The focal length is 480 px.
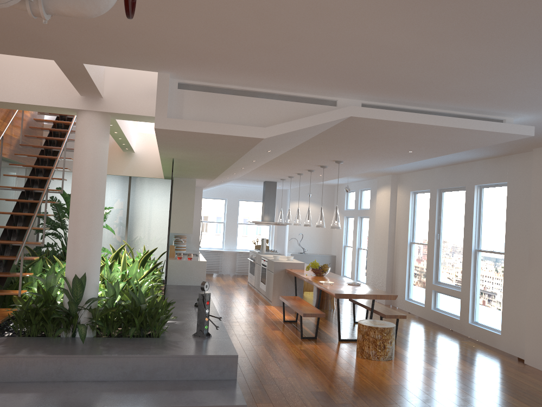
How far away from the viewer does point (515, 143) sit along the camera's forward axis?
584 cm

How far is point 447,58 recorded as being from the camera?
3100mm

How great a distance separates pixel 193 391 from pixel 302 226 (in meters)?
9.86

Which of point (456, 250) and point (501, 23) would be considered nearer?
point (501, 23)

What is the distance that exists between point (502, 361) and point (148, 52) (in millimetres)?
5546

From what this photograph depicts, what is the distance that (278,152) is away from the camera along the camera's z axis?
19.9 ft

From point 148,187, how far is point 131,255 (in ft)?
4.26

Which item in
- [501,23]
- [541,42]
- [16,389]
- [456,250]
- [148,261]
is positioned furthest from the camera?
[456,250]

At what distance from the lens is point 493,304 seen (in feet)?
22.8

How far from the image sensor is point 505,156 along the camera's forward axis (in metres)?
6.81

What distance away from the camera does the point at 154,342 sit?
15.2 feet

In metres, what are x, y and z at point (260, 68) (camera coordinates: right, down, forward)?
(-0.08, -0.99, 3.53)

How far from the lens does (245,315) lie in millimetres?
7978

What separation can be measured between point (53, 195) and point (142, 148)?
1789 millimetres

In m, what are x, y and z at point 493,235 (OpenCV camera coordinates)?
(3.30, 0.47, 7.13)

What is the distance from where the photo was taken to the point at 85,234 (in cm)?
471

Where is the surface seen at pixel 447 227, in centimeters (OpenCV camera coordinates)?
(303, 41, 826)

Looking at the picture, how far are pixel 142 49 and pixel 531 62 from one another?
2.55 metres

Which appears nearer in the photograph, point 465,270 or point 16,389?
point 16,389

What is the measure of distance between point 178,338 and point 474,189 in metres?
5.11

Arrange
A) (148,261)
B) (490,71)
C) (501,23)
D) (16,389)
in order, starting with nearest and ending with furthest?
1. (501,23)
2. (490,71)
3. (16,389)
4. (148,261)

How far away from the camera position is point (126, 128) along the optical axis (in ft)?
23.2

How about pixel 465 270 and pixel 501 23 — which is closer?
pixel 501 23
